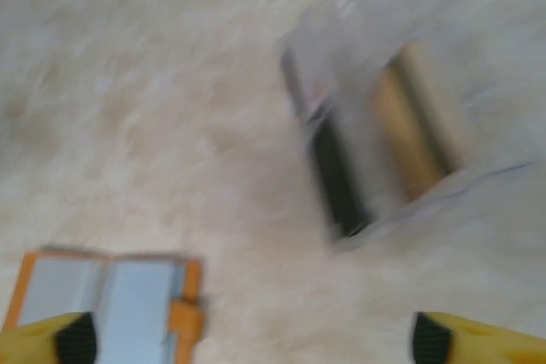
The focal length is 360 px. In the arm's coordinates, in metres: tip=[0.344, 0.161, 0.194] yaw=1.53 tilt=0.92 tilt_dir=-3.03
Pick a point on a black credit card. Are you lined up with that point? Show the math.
Black credit card: at (337, 177)
Spot straight below the gripper: (303, 354)
Error right in the image ≈ 0.033 m
Error up in the image ≈ 0.113 m
Image right, in the arm's axes = (cos(yaw), sin(yaw)) = (cos(1.53), sin(1.53)) = (0.041, 0.999)
Image up, in the arm's axes = (-sin(yaw), cos(yaw)) = (-0.999, 0.041)
Move = error right × image right + error up × image up = 0.033 × (0.041, 0.999) + 0.113 × (-0.999, 0.041) = (-0.112, 0.038) m
Target = tip + move = (0.344, 0.161) + (-0.112, 0.038) = (0.232, 0.199) m
Length of the move = √((-0.112)² + 0.038²) = 0.118 m
Lined up (within 0.02 m)? 0.118 ≥ 0.02, so no
